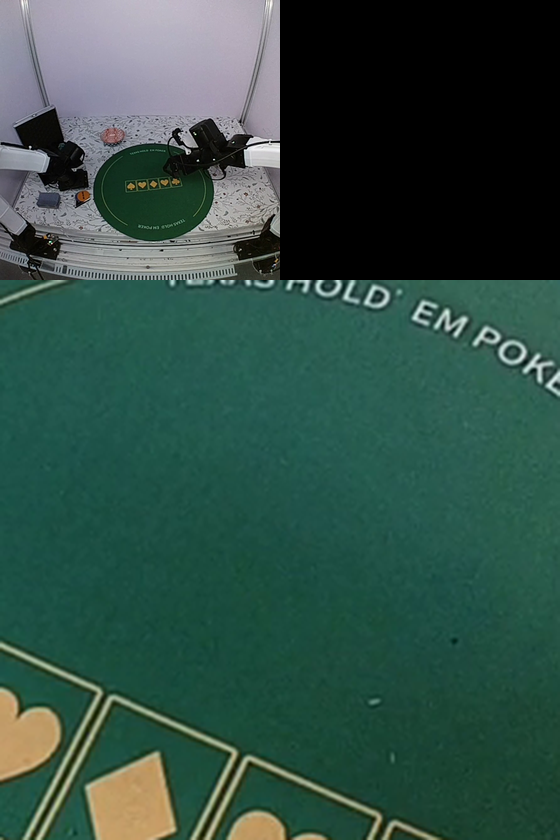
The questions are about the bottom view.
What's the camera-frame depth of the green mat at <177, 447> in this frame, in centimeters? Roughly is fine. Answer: 28 centimeters
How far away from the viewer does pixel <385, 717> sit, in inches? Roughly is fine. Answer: 9 inches
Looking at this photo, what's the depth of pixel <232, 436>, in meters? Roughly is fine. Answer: 0.28 meters
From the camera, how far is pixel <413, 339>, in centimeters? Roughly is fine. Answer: 29 centimeters
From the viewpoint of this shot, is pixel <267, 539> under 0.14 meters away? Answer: no
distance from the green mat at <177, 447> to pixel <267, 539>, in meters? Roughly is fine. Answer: 0.05 meters
